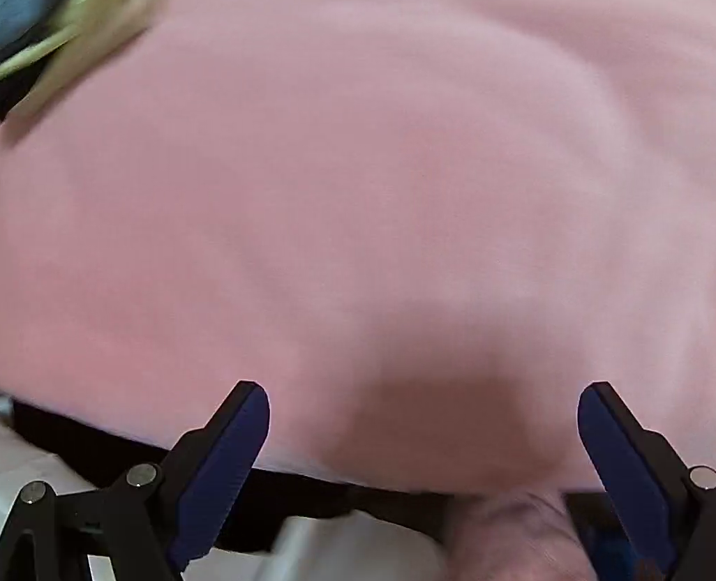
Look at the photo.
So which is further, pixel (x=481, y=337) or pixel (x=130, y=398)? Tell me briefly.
Seen from the camera, of pixel (x=481, y=337) and pixel (x=130, y=398) the further one is pixel (x=130, y=398).
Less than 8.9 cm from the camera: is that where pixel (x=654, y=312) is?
No.
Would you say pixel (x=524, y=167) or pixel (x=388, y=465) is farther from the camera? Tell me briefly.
Given pixel (x=524, y=167) and pixel (x=388, y=465), the farther one from the lens is pixel (x=388, y=465).
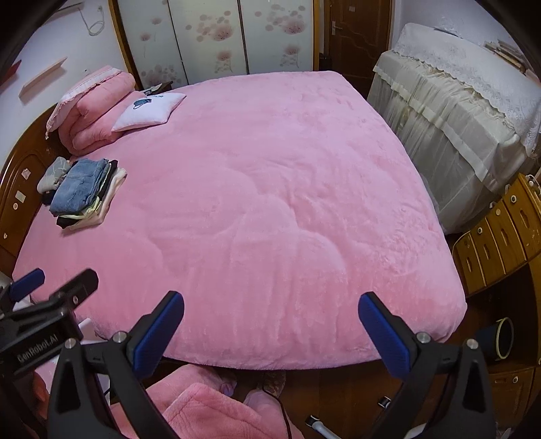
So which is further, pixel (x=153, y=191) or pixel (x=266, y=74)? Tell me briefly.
Seen from the camera, of pixel (x=153, y=191) and pixel (x=266, y=74) the further one is pixel (x=266, y=74).
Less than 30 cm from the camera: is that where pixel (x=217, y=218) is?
No.
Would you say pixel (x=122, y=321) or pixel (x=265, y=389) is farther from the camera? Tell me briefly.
Given pixel (x=122, y=321) and pixel (x=265, y=389), the farther one from the lens is pixel (x=265, y=389).
